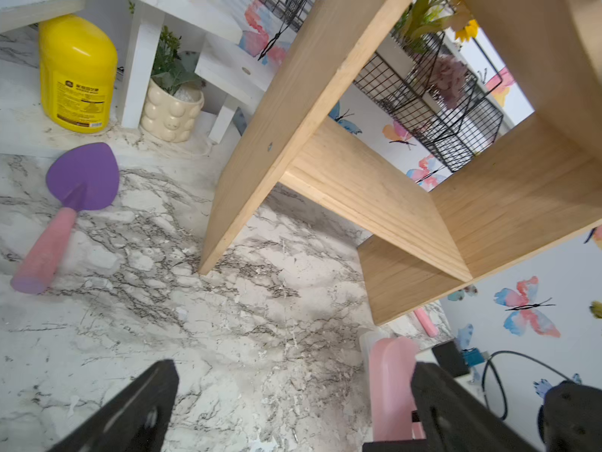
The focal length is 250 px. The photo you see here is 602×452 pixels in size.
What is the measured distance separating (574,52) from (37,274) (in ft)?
1.60

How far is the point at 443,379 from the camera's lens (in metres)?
0.08

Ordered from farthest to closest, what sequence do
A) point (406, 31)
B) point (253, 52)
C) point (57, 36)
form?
point (253, 52) → point (406, 31) → point (57, 36)

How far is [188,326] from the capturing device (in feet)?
1.04

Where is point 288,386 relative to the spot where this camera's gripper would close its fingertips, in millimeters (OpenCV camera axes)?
(-15, 160, 259)

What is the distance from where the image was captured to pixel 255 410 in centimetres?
31.2

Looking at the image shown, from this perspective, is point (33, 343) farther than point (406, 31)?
No

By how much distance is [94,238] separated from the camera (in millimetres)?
305

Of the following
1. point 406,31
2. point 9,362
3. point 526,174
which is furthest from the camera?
point 526,174

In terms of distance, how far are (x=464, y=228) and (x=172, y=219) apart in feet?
1.63

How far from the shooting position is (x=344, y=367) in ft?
1.42

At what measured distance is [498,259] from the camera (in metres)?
0.41

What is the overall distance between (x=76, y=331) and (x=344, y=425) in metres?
0.36

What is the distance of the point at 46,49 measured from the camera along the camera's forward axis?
0.888ft

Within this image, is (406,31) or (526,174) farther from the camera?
(526,174)

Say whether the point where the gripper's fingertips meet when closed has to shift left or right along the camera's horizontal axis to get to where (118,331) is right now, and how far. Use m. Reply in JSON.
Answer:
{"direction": "left", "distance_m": 0.199}

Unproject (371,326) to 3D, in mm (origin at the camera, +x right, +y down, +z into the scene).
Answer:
(148, 198, 533)

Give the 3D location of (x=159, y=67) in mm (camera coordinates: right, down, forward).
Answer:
(-215, -224, 380)

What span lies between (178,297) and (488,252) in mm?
478

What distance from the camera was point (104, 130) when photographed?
372mm

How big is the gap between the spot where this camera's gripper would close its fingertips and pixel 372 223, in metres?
0.23

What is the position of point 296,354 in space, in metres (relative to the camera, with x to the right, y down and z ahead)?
(-0.008, 0.186, 0.389)

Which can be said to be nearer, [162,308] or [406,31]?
[162,308]

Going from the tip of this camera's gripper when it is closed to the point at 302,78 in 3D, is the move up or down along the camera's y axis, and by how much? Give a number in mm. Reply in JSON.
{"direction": "up", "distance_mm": 184}

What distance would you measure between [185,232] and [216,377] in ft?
0.65

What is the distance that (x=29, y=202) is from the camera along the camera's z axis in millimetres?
283

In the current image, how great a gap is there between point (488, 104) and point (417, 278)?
1.223 ft
